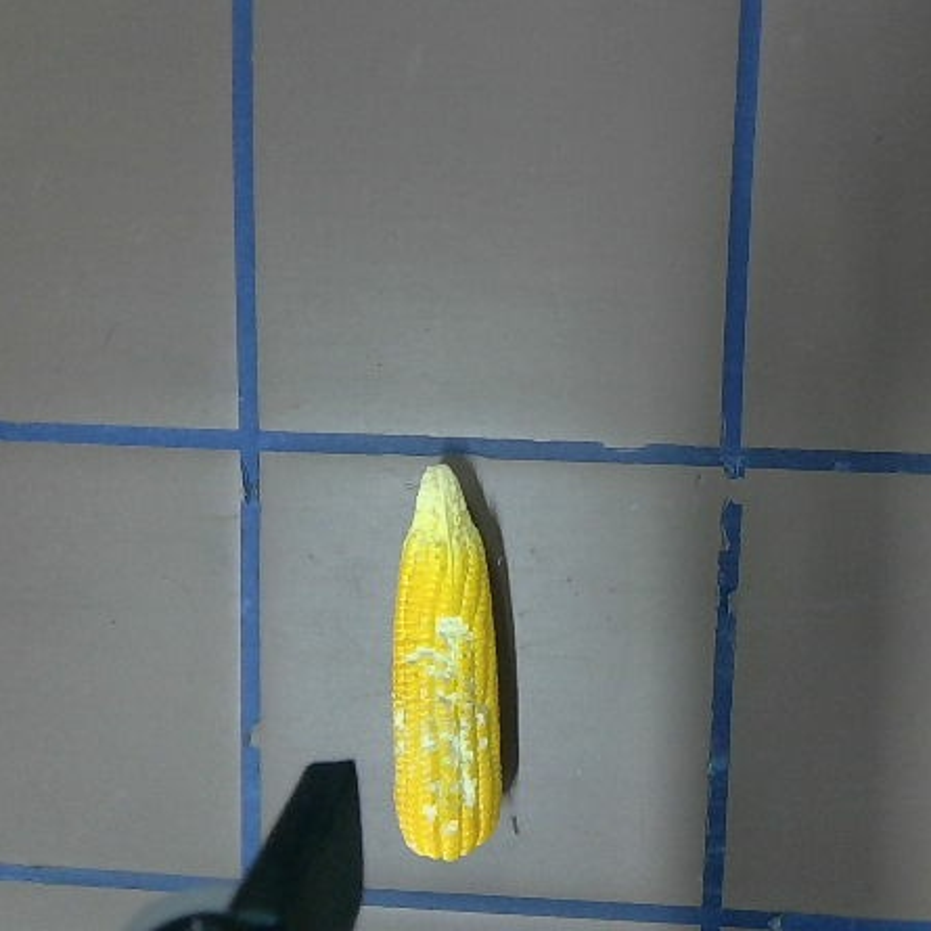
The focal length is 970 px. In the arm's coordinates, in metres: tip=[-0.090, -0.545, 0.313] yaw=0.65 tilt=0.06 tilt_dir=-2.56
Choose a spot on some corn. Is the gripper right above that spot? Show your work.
Corn: pixel (448, 670)
Where the gripper would land: (635, 483)
Gap right in the image ≈ -0.089 m
Gap up in the image ≈ -0.083 m
Image right, in the arm's axes = (cos(yaw), sin(yaw)) = (cos(0.65), sin(0.65)) = (0.796, 0.605)
Image up, in the arm's axes = (-sin(yaw), cos(yaw)) = (-0.605, 0.796)
Move = gap right * image right + gap up * image up = -0.089 * (0.796, 0.605) + (-0.083) * (-0.605, 0.796) = (-0.021, -0.120) m
Target = tip + move = (-0.090, -0.545) + (-0.021, -0.120) = (-0.111, -0.665) m
Distance to move = sqrt((-0.021)^2 + (-0.120)^2) = 0.122 m
Lined up (within 0.02 m)? 0.122 >= 0.02, so no
